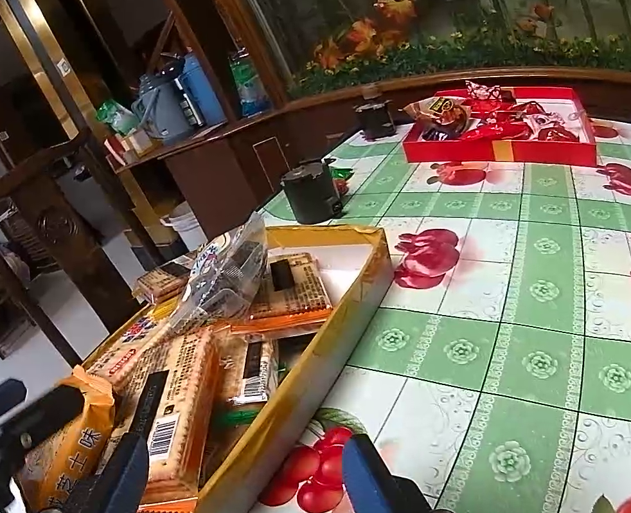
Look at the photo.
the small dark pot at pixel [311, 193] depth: 43 cm.
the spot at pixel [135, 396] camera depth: 19 cm.
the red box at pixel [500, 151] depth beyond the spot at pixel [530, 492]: 30 cm.
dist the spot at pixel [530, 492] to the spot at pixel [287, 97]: 157 cm.
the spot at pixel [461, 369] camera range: 22 cm.
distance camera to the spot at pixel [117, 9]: 182 cm.
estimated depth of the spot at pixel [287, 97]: 151 cm.
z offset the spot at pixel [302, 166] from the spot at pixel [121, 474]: 38 cm.
